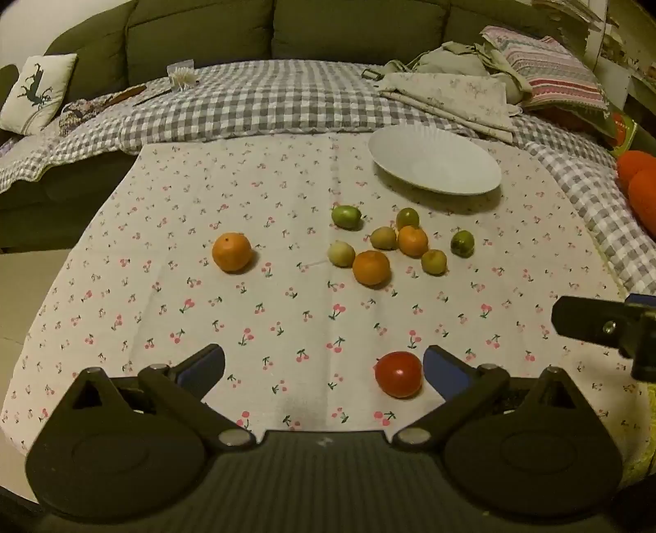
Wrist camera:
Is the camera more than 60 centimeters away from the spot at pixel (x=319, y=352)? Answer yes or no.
No

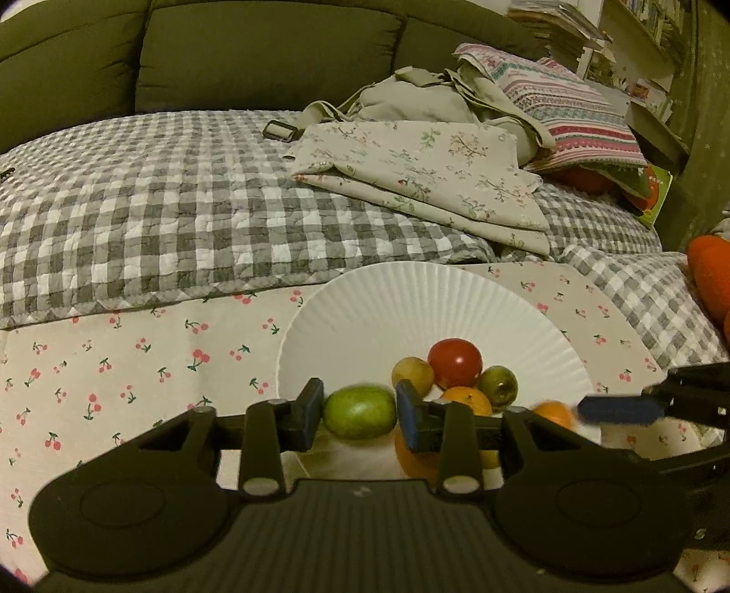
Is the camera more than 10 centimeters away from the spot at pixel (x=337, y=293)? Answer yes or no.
Yes

